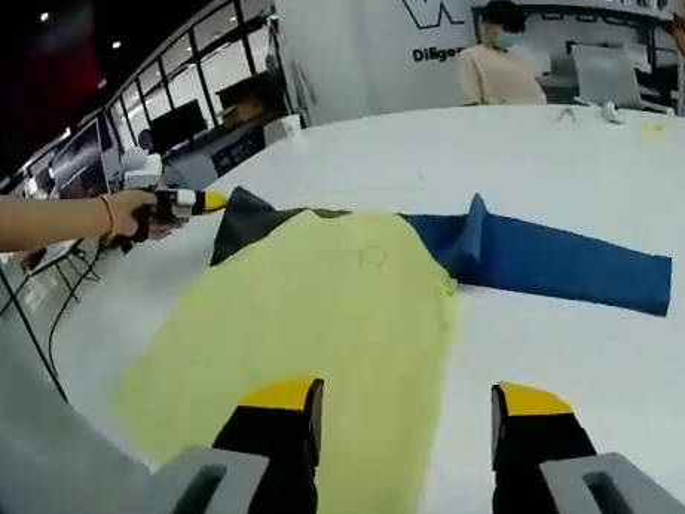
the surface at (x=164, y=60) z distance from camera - 3.8 m.
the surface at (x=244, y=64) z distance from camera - 3.4 m.
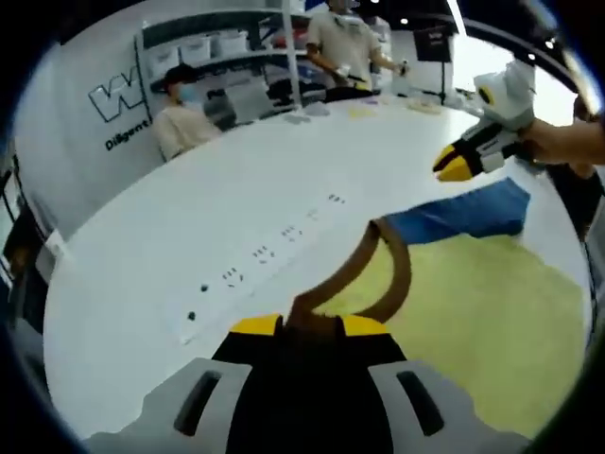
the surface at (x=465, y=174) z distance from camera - 0.2 m.
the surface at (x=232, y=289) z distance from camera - 0.2 m.
